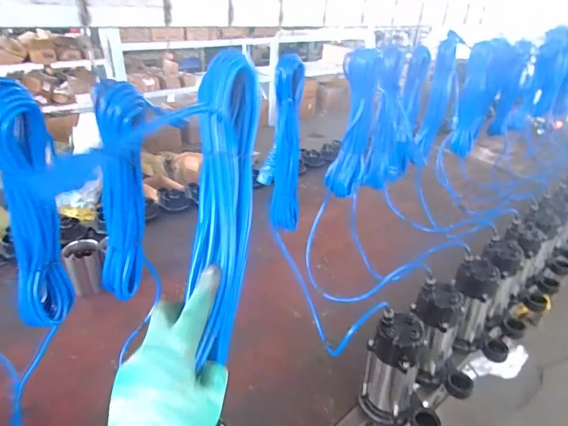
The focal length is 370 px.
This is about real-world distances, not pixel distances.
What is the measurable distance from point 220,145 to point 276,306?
0.754 meters

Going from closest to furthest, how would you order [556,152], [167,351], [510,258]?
[167,351]
[510,258]
[556,152]

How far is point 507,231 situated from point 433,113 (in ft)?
1.270

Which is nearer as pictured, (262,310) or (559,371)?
(262,310)

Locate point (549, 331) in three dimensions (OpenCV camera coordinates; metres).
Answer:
(1.354, 0.602, 1.887)

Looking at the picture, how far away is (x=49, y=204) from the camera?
498mm

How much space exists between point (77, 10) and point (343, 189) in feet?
2.143

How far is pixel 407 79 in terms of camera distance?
92.5 cm

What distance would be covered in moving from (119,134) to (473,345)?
3.031 ft

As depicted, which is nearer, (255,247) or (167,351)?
(167,351)

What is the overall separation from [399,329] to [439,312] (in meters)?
0.130

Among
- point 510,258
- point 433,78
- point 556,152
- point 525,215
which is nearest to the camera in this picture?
point 510,258

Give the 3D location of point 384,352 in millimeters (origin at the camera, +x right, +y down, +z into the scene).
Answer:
(197, 273, 724)

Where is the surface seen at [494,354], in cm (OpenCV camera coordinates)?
(50.0, 33.7, 88.2)

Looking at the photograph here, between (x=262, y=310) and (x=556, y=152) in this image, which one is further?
(x=556, y=152)

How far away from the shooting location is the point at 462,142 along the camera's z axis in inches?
48.61

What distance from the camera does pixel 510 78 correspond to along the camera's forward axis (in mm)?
1279

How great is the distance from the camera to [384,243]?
127.8cm

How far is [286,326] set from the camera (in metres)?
0.972

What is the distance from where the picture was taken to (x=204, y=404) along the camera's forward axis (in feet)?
1.036

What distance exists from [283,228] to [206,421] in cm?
52.0

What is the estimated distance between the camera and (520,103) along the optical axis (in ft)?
5.181

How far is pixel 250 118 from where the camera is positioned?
1.172 ft
